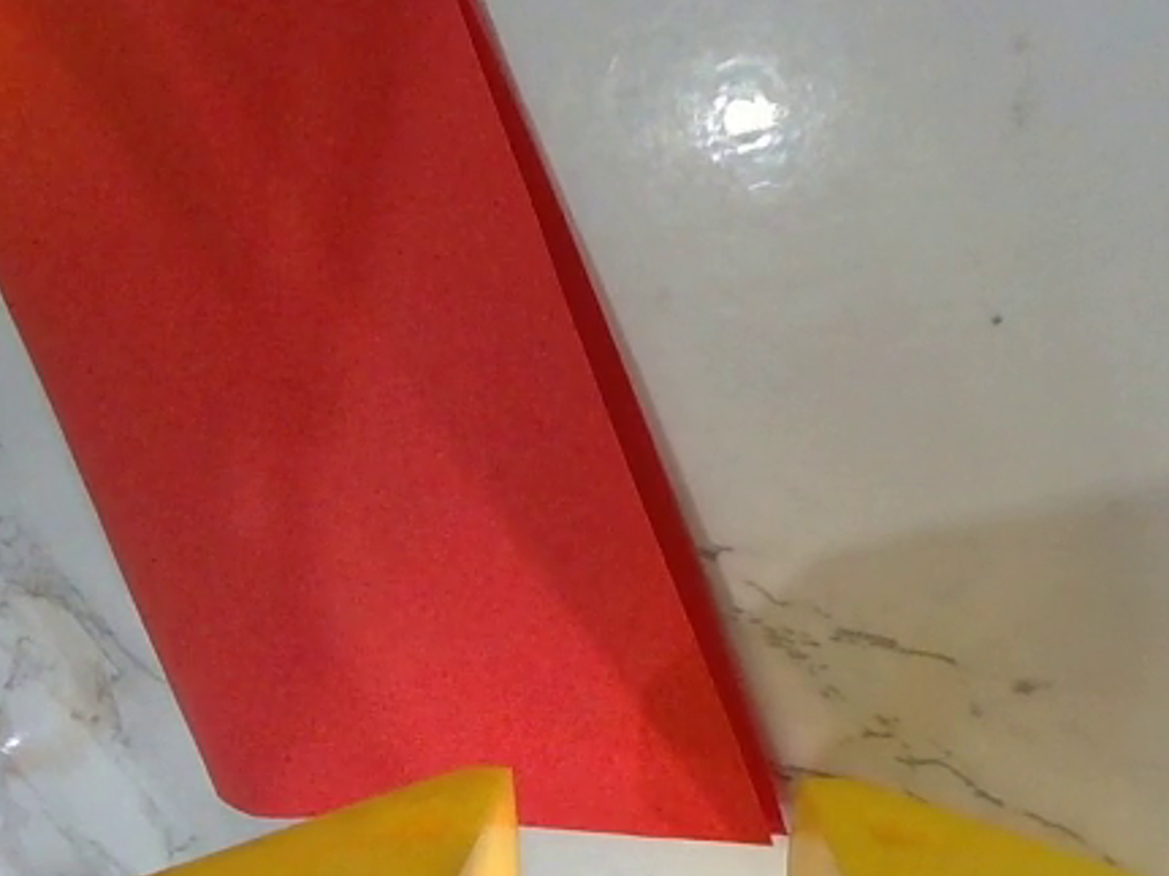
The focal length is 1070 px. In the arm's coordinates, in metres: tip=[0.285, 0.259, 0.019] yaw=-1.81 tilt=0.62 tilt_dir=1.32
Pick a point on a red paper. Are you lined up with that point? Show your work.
Red paper: pixel (191, 47)
Where the gripper would land if it went straight down: (702, 780)
Offset right in the image ~ -0.058 m
Offset up in the image ~ 0.062 m
Image right, in the arm's axes = (cos(yaw), sin(yaw)) = (cos(-1.81), sin(-1.81)) = (-0.237, -0.972)
Image up, in the arm's axes = (-sin(yaw), cos(yaw)) = (0.972, -0.237)
Move = offset right * image right + offset up * image up = -0.058 * (-0.237, -0.972) + 0.062 * (0.972, -0.237) = (0.074, 0.042) m
New position = tip + move = (0.285, 0.259) + (0.074, 0.042) = (0.359, 0.301) m
Distance to move = sqrt(0.074**2 + 0.042**2) = 0.085 m
Lined up (within 0.02 m)? 0.085 >= 0.02, so no
